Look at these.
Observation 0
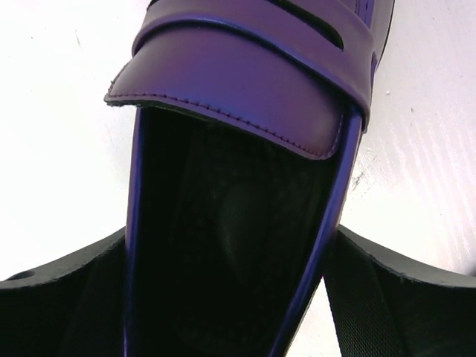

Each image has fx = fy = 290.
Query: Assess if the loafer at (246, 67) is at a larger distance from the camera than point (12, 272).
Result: No.
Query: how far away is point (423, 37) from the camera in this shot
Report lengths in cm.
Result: 15.1
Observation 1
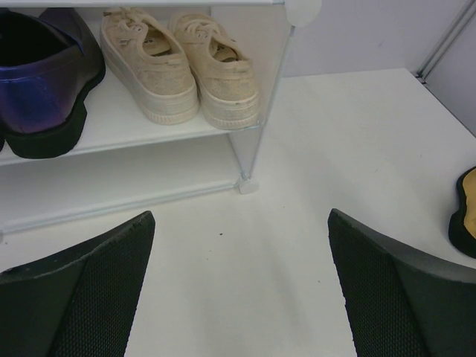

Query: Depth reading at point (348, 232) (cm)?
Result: 12.0
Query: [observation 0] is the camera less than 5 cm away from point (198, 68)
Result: No.
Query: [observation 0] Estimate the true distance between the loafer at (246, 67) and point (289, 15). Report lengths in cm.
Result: 2.4
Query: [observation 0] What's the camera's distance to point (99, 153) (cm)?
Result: 19.0
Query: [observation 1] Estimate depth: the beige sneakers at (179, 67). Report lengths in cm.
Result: 35.1
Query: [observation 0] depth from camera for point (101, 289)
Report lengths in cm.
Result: 9.2
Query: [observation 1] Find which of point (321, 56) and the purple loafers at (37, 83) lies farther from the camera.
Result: point (321, 56)
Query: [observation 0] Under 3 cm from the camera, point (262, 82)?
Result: No.
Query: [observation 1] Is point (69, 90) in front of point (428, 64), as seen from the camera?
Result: Yes.
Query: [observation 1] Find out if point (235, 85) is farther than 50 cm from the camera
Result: No.
